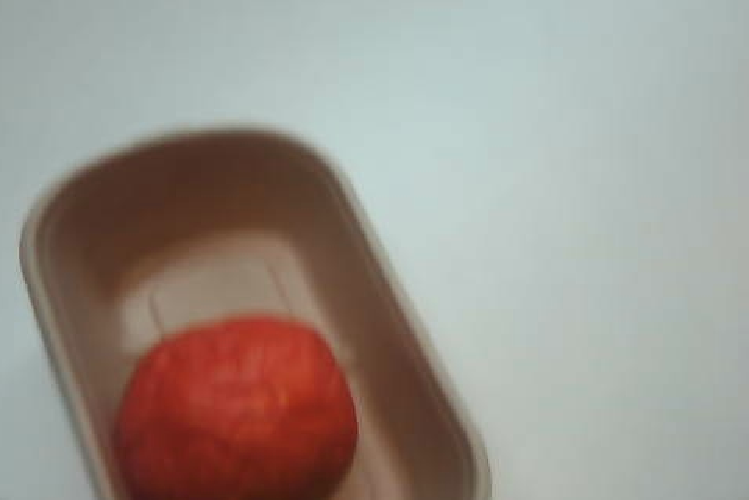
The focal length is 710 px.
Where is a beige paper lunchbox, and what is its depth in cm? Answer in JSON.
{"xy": [178, 232], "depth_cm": 28.1}
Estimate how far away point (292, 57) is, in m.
0.337
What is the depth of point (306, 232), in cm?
28.1
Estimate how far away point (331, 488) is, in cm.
21.9
